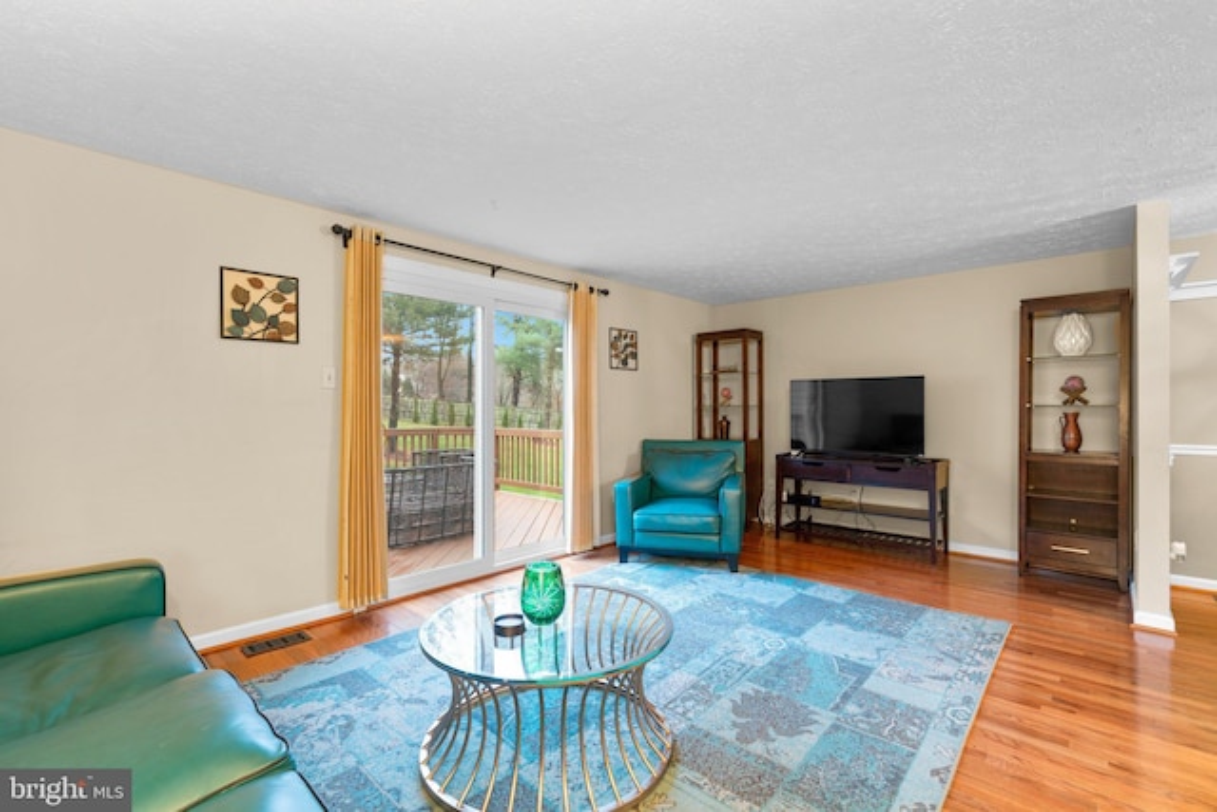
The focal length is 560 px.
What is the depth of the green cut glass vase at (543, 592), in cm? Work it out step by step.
Edges: (544, 560), (543, 625)
True span ≈ 23.8 cm
Span in the image = √((544 − 543)² + (625 − 560)²) = 65 px
Depth = focal length × true span ÷ span in the image = 560 × 23.8 ÷ 65 = 205.0 cm
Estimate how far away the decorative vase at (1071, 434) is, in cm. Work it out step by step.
Edges: (1071, 410), (1071, 453)
True span ≈ 29.9 cm
Span in the image = 453 − 410 = 43 px
Depth = focal length × true span ÷ span in the image = 560 × 29.9 ÷ 43 = 389.4 cm
